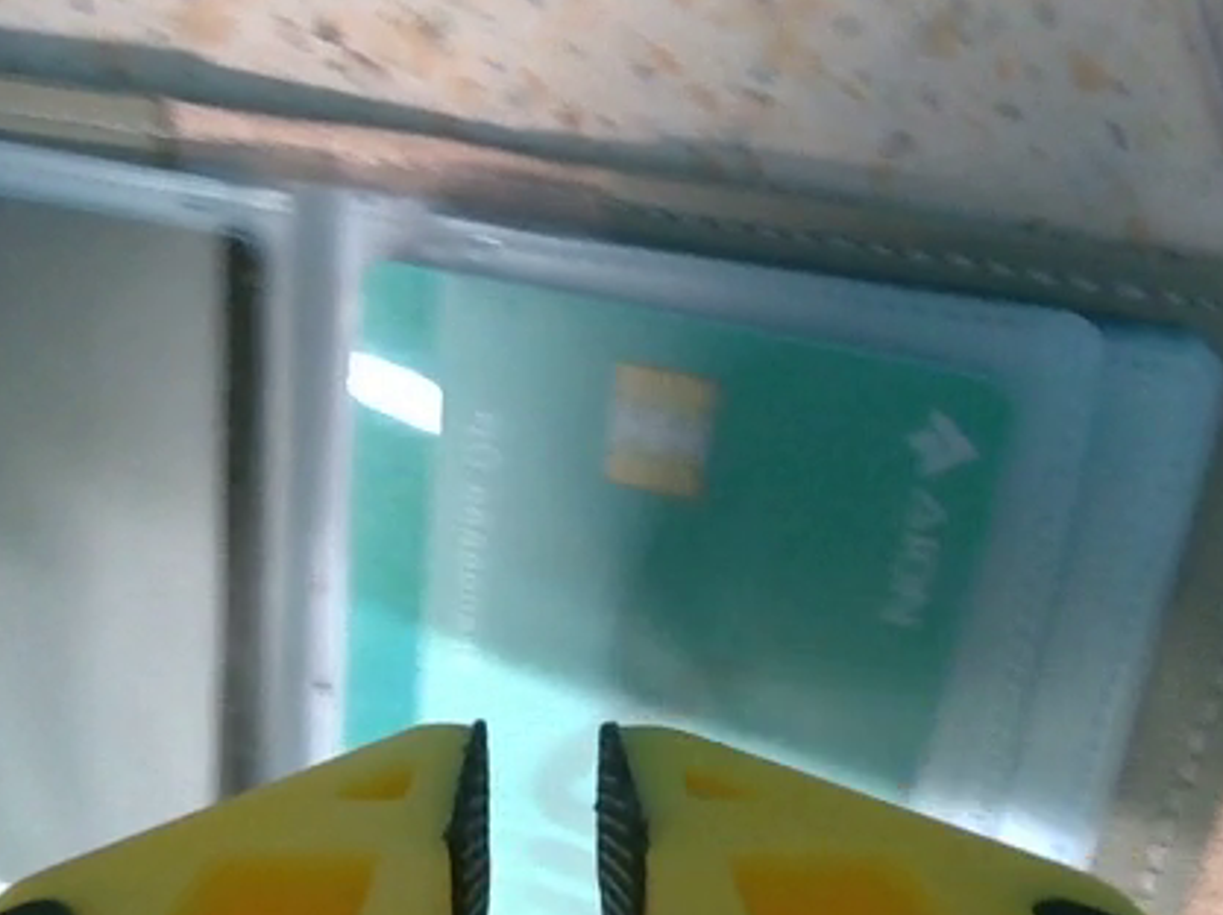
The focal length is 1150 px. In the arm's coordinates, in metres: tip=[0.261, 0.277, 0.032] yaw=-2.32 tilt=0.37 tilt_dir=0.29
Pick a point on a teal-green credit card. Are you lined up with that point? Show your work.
Teal-green credit card: pixel (728, 523)
Where the gripper would land: (587, 697)
Error right in the image ≈ 0.011 m
Error up in the image ≈ 0.019 m
Image right, in the arm's axes = (cos(yaw), sin(yaw)) = (cos(-2.32), sin(-2.32)) = (-0.681, -0.732)
Image up, in the arm's axes = (-sin(yaw), cos(yaw)) = (0.732, -0.681)
Move = error right * image right + error up * image up = 0.011 * (-0.681, -0.732) + 0.019 * (0.732, -0.681) = (0.006, -0.021) m
Goal = tip + move = (0.261, 0.277) + (0.006, -0.021) = (0.267, 0.256) m
Distance to move = sqrt(0.006^2 + (-0.021)^2) = 0.022 m
Lined up (within 0.02 m)? 0.022 >= 0.02, so no
